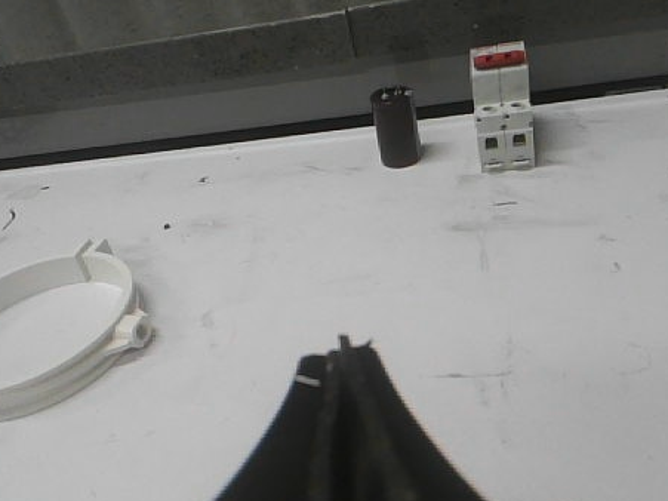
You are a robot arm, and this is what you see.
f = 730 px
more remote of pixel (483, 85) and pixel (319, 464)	pixel (483, 85)
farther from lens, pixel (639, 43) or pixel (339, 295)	pixel (639, 43)
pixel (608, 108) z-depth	520 mm
